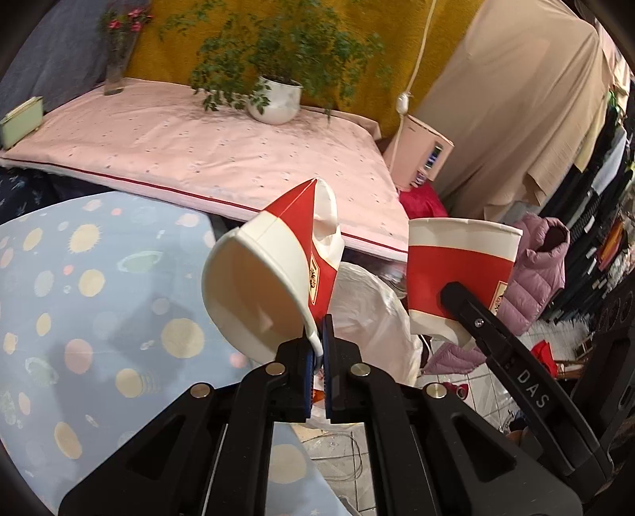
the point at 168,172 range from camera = 357 millimetres
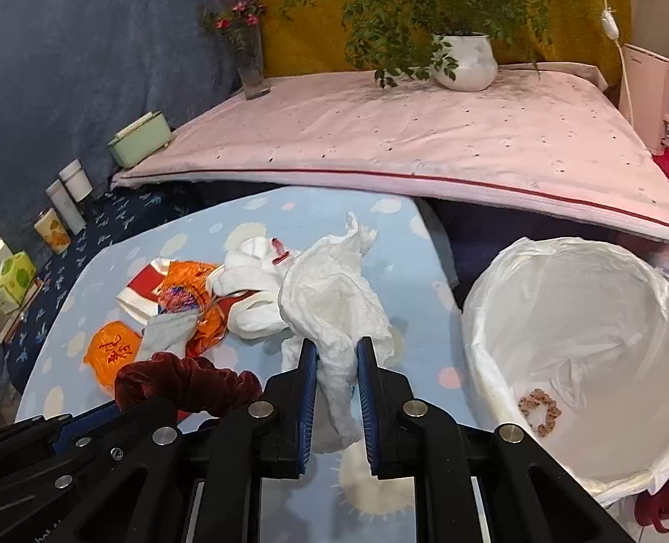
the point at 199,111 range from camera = 1056 millimetres
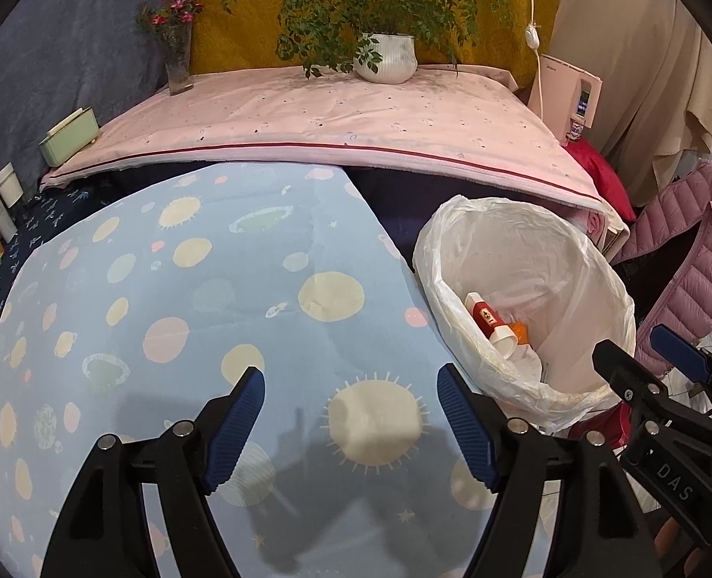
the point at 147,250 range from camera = 281 millimetres
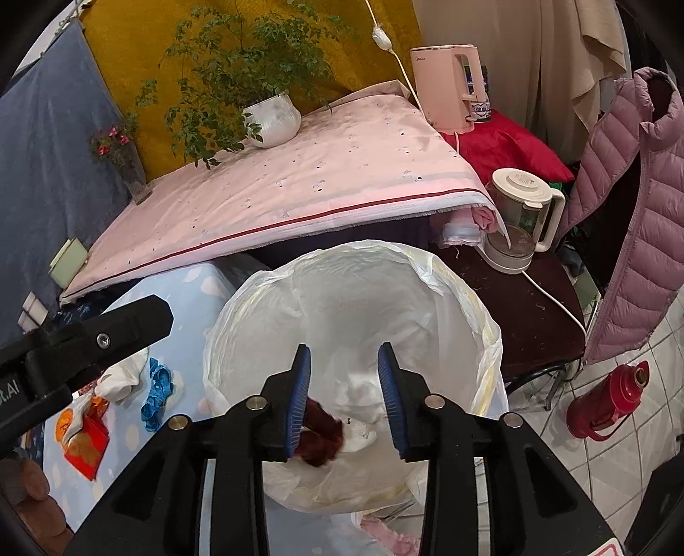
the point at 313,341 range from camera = 355 millimetres
